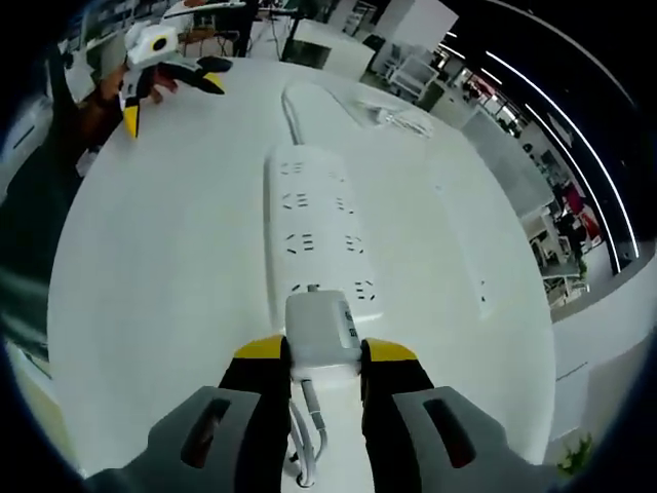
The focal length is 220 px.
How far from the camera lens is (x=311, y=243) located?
0.183m

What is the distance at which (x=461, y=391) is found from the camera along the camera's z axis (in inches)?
7.63

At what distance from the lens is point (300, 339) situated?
0.096 metres

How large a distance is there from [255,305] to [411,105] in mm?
852

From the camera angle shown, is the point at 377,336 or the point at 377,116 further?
the point at 377,116

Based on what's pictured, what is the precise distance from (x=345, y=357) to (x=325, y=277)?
91 millimetres

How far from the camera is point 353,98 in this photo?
45.7 cm

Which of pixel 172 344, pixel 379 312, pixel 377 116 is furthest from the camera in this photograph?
pixel 377 116

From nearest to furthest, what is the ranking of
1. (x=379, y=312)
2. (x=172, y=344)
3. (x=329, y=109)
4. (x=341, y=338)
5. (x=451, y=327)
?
(x=341, y=338) → (x=172, y=344) → (x=379, y=312) → (x=451, y=327) → (x=329, y=109)

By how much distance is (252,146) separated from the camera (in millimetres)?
252

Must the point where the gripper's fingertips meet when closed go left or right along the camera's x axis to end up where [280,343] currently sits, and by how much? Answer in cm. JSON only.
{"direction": "left", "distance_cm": 3.4}

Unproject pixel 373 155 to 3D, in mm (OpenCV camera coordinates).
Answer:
(76, -153, 340)

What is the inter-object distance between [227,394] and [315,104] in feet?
1.506

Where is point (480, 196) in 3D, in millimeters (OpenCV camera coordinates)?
(427, -136, 485)

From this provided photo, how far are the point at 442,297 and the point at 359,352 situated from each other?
213 mm

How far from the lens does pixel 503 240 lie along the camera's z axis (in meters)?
0.434

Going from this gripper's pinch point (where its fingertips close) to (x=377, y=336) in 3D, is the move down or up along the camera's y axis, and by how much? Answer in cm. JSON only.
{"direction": "down", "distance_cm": 3.4}

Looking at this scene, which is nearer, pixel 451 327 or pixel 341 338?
pixel 341 338

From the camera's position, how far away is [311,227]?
19.0 centimetres

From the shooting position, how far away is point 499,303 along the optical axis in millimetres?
304

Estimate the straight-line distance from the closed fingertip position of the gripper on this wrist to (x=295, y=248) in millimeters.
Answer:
83

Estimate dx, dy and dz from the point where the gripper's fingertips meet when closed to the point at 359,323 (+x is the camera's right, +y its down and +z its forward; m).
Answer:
(0.018, 0.018, 0.067)

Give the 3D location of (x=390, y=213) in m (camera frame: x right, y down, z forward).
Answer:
(0.084, -0.044, 0.284)

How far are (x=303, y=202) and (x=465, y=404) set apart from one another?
0.193 m

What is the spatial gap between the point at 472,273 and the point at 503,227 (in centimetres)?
33.5

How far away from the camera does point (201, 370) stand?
4.98 inches
